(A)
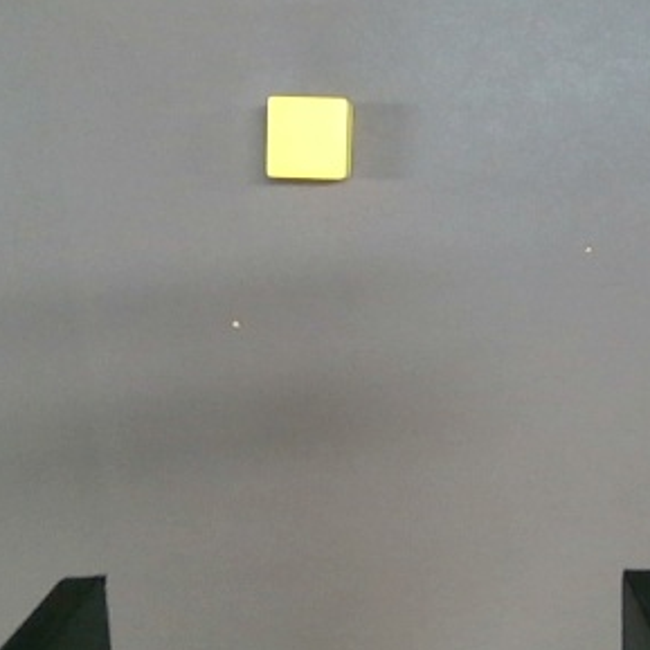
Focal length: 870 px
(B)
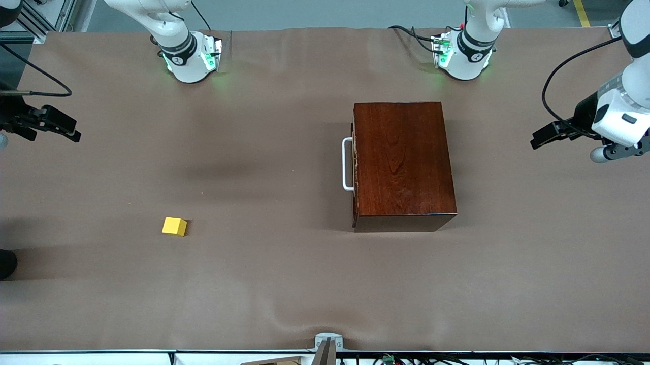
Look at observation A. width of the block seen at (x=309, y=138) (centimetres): 6
